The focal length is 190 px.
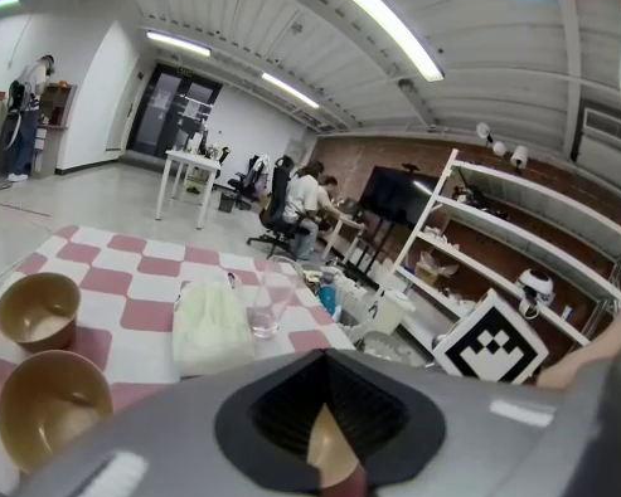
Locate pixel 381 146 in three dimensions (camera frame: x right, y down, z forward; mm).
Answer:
(1359, -2020, 3350)

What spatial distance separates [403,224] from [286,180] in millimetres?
1528

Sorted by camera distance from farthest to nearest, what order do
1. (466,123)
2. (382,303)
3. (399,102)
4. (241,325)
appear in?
1. (399,102)
2. (466,123)
3. (382,303)
4. (241,325)

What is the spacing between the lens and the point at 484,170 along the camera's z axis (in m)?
1.328

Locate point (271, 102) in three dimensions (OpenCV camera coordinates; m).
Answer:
(-0.963, -3.540, 3.949)

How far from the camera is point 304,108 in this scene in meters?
3.967

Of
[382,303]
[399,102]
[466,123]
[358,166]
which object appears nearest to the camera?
[382,303]

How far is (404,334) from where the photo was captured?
1.988 m

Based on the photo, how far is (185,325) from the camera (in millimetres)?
193

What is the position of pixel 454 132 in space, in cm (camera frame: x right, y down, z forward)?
(208.4, -175.1, 214.2)

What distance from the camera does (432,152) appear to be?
97.06 inches

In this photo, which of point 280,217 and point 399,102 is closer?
point 280,217

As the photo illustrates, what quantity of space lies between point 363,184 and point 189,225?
10.089 ft

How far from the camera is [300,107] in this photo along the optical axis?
12.859 feet

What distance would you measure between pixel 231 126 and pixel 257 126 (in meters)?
0.685

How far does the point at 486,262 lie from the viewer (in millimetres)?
1633

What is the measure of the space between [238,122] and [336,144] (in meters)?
2.591

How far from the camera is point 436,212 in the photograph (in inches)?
87.12

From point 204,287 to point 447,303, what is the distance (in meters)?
1.870

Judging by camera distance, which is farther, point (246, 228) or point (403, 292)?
point (246, 228)

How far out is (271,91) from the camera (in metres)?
3.489

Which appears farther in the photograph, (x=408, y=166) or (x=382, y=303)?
(x=408, y=166)

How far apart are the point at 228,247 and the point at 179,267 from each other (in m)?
1.801
